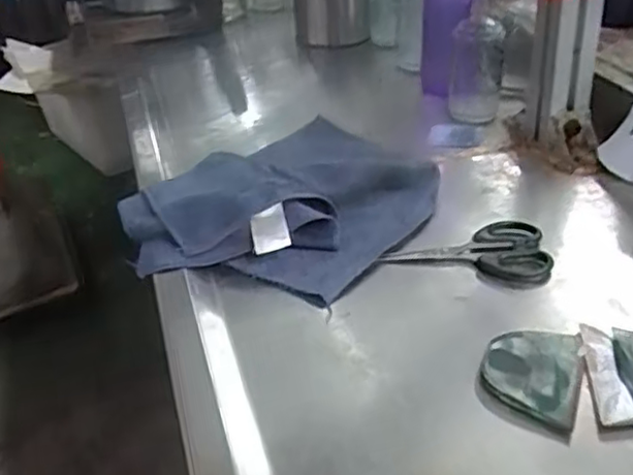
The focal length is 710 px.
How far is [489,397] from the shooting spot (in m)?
0.435

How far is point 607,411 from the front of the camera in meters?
0.411

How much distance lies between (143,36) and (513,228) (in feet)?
2.489

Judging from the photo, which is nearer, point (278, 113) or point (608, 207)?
point (608, 207)

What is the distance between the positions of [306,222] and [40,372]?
1213mm

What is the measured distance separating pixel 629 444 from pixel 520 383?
2.65 inches

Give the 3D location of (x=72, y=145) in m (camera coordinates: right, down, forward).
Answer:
(-0.796, -0.301, 2.321)

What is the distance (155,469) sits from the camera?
1140 millimetres

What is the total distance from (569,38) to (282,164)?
28.0 cm

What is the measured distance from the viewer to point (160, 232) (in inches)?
22.54

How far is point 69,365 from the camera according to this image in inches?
61.89

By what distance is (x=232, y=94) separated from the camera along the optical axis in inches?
40.45

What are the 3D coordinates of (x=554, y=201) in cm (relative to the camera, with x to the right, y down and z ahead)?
(21.6, -3.2, 64.9)

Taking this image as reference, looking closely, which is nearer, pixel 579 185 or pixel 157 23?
pixel 579 185

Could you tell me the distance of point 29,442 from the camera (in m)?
1.166

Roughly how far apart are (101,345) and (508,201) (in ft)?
3.826

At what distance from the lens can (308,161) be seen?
66.8 centimetres

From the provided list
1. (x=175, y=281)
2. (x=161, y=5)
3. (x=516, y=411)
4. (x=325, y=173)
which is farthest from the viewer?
(x=161, y=5)

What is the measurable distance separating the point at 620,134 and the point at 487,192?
12.7 cm

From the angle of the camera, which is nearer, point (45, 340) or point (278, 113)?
point (278, 113)

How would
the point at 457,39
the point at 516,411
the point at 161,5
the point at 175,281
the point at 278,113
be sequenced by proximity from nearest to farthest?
the point at 516,411, the point at 175,281, the point at 457,39, the point at 278,113, the point at 161,5

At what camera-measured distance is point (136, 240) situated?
1.907ft

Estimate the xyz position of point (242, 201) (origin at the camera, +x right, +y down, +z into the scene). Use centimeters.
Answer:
(-6.0, -2.8, 57.0)
